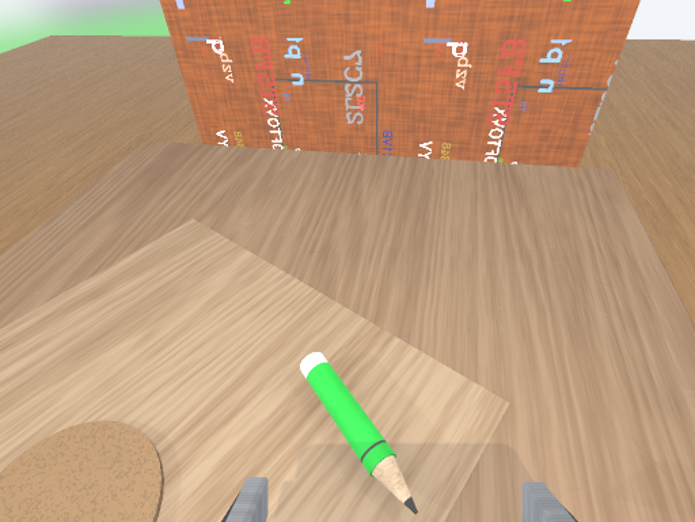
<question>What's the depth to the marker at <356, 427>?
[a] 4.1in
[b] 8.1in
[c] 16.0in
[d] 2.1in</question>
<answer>[b]</answer>
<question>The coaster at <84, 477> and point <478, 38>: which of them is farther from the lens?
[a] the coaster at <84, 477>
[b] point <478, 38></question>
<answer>[b]</answer>
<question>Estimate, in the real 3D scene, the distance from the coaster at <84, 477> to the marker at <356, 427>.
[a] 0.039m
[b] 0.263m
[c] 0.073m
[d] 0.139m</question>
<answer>[d]</answer>
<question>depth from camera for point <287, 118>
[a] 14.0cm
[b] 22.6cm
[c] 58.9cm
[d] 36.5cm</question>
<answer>[c]</answer>
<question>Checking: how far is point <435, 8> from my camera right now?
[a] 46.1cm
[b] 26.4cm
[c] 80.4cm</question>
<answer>[a]</answer>
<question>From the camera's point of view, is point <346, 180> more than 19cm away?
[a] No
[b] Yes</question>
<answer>[b]</answer>
